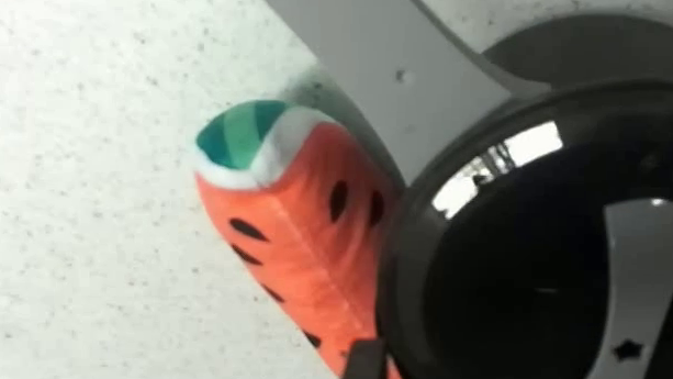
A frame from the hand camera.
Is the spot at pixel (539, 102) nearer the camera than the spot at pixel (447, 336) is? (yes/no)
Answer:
yes
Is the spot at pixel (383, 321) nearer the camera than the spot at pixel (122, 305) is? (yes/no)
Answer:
yes
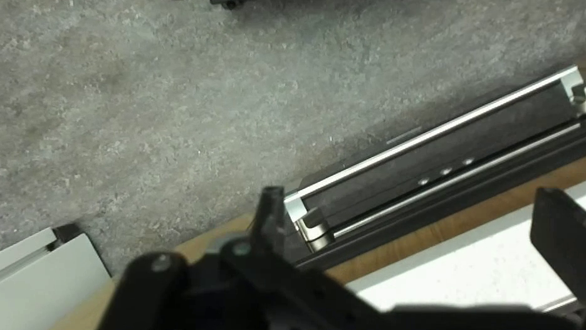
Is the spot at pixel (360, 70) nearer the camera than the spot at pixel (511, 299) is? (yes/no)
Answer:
no
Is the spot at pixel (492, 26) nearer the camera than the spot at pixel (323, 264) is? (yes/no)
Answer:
no
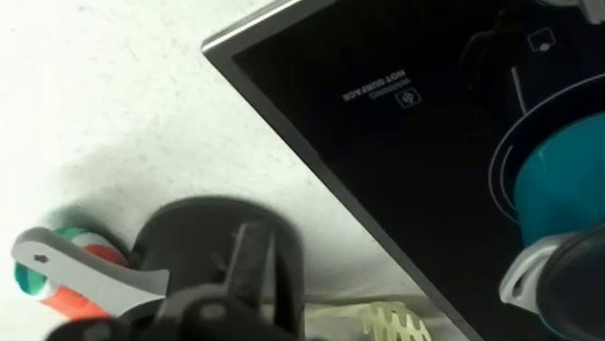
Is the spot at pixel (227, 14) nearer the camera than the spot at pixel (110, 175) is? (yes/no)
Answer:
yes
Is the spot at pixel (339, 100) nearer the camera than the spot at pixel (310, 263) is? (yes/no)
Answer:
yes
